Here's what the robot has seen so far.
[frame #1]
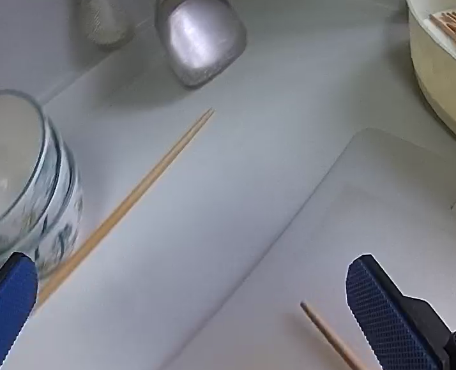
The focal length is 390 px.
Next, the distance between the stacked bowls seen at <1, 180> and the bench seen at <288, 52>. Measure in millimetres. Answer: About 298 mm apart.
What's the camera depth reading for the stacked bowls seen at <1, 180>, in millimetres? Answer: Estimated at 233 mm.
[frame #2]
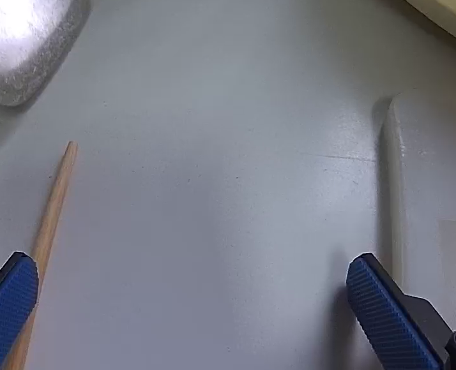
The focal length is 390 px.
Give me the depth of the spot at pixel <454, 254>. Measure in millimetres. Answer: That's 113 mm.
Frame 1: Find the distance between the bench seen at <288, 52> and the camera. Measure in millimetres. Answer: Roughly 387 mm.
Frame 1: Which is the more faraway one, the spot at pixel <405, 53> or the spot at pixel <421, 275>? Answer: The spot at pixel <405, 53> sits farther back.
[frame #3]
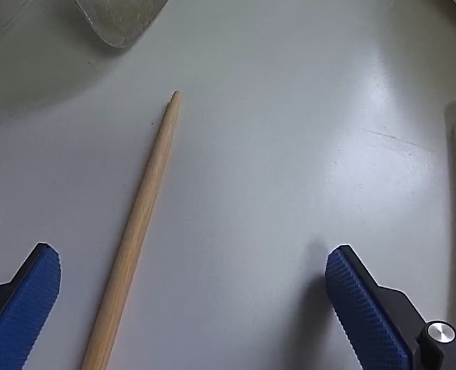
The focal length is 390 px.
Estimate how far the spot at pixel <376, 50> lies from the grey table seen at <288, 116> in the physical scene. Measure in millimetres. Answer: Around 71 mm.
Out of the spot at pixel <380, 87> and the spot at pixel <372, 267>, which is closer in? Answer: Pretty sure it's the spot at pixel <372, 267>.
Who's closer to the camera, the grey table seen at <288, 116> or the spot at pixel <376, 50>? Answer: The grey table seen at <288, 116> is nearer.
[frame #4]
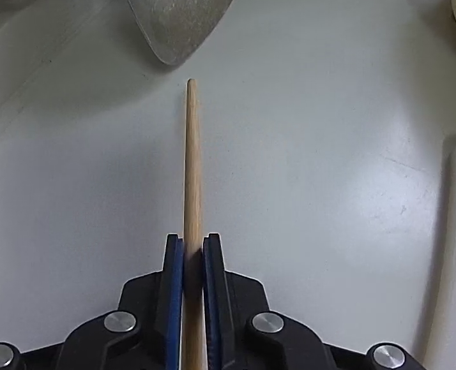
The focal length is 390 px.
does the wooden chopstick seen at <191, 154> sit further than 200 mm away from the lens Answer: no
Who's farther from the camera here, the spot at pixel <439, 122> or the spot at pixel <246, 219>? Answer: the spot at pixel <439, 122>
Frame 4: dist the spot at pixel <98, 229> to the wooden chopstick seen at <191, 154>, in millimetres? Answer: I get 50 mm.
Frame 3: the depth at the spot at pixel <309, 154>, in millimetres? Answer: Around 147 mm.
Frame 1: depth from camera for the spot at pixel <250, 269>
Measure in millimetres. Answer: The spot at pixel <250, 269> sits about 241 mm away.
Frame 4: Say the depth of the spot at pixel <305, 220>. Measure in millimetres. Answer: I'd estimate 163 mm.
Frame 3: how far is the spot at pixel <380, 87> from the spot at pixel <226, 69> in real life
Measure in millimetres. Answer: About 72 mm apart.
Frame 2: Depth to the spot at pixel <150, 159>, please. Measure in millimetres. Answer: I'd say 149 mm.
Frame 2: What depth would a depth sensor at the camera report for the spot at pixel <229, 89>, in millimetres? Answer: It's roughly 166 mm from the lens.
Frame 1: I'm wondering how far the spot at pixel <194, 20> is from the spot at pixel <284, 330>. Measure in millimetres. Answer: My estimate is 261 mm.
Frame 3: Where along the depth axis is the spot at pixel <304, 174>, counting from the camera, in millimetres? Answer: Looks like 142 mm.
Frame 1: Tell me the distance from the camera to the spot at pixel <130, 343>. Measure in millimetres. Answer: The spot at pixel <130, 343> sits about 220 mm away.
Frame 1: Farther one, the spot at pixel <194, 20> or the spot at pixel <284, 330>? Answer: The spot at pixel <194, 20>.
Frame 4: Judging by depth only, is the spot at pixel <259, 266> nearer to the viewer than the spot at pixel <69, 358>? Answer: no
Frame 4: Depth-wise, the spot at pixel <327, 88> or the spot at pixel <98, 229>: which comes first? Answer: The spot at pixel <98, 229>, by the look of it.
